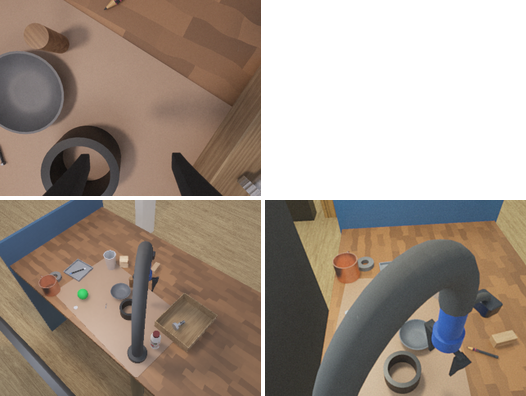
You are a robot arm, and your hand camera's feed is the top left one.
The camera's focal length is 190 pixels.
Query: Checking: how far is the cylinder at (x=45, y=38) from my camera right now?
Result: 19.6cm
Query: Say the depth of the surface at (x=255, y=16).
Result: 26.0cm
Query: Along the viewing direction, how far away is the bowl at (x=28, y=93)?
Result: 26.9cm
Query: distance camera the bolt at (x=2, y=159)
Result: 28.4cm
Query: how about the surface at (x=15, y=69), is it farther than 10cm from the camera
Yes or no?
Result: yes
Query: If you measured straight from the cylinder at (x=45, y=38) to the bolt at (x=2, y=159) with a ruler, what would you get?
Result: 20.2cm
